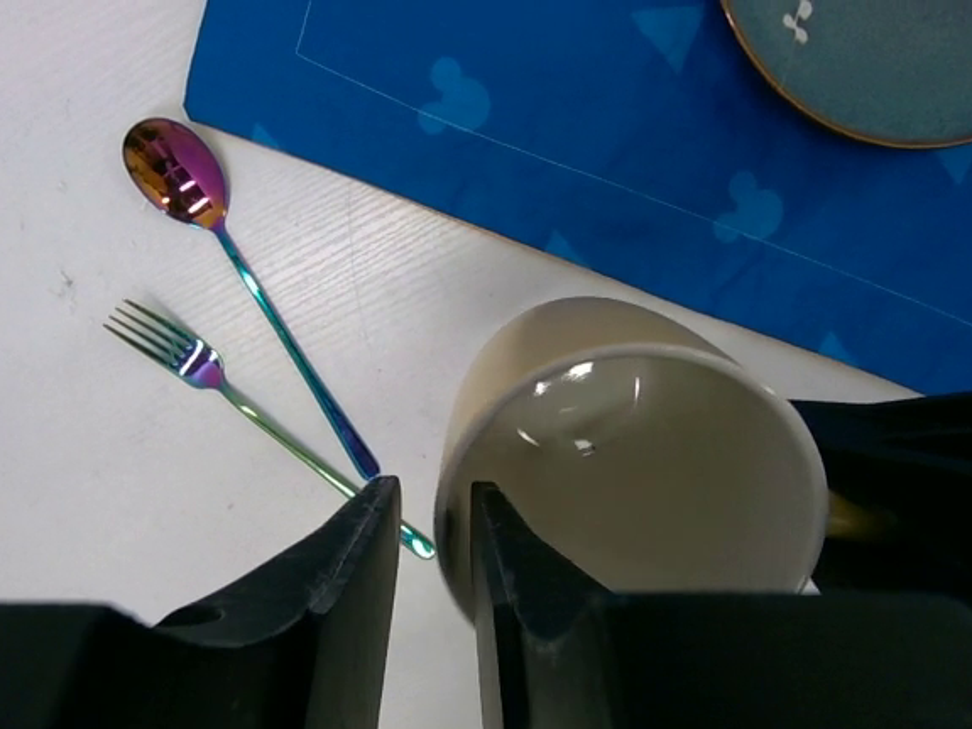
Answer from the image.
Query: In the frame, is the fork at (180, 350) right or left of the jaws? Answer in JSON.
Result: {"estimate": "left"}
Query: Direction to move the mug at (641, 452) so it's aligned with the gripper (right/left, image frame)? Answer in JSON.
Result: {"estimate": "left"}
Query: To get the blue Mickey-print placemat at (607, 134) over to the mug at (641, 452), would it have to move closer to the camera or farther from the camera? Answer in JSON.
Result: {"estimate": "closer"}
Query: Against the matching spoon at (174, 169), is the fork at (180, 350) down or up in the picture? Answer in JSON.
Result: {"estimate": "down"}
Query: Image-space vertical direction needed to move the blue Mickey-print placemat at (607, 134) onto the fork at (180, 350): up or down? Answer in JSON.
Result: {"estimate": "down"}
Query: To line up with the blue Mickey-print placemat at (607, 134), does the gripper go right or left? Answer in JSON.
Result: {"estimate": "right"}
